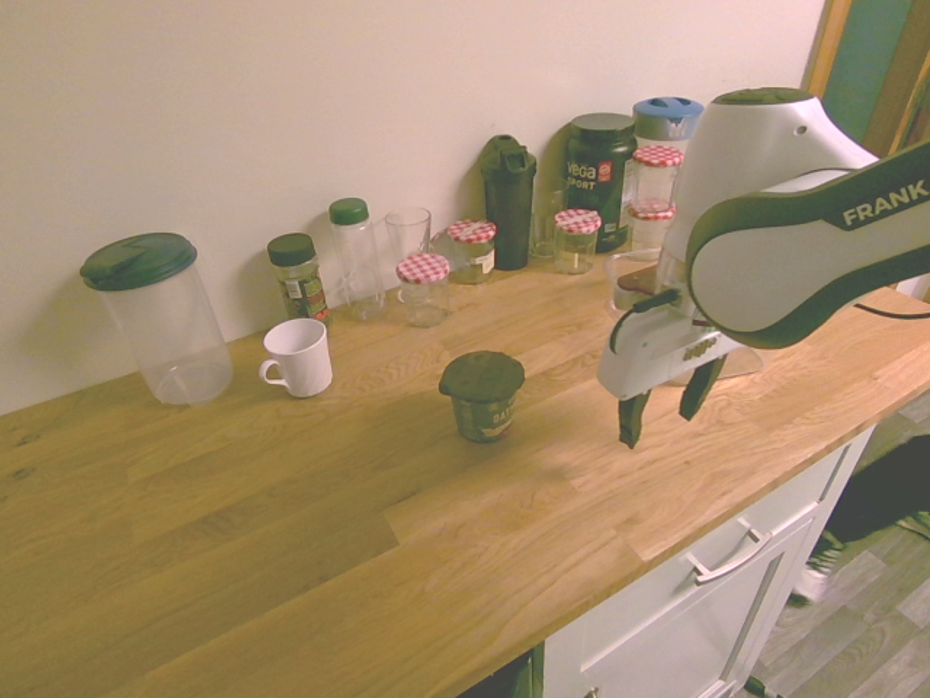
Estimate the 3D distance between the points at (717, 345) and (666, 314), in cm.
9.2
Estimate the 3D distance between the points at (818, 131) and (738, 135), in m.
0.050
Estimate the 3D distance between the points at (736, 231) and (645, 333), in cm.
15.2
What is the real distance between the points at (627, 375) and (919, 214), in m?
0.255
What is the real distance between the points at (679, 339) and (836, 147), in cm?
19.3
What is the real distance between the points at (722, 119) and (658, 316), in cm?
16.3
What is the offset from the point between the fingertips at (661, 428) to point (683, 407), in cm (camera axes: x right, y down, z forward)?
3.1, -2.1, 1.7
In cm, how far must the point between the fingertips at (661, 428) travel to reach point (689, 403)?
4.3
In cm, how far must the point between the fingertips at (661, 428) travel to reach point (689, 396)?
4.8
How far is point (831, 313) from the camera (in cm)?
32.8
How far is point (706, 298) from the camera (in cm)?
37.3
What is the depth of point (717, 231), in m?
0.357
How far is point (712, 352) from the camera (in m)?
0.560
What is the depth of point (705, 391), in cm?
61.5
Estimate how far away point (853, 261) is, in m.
0.306
